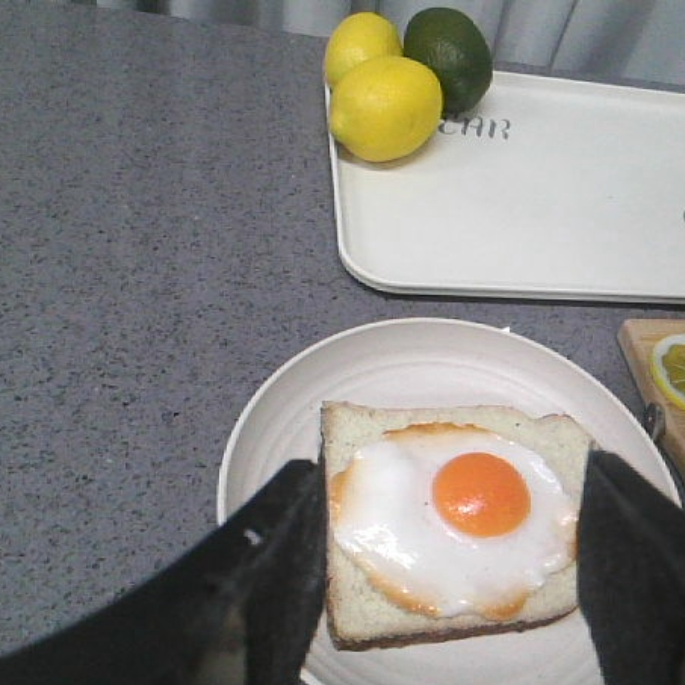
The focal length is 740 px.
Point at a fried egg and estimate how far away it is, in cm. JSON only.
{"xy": [457, 520], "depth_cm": 30.4}
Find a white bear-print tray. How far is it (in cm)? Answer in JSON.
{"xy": [567, 189], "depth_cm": 53.9}
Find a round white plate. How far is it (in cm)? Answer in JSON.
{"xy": [537, 676], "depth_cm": 29.0}
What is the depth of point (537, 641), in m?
0.301
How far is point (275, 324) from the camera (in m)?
0.393
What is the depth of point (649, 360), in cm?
40.6
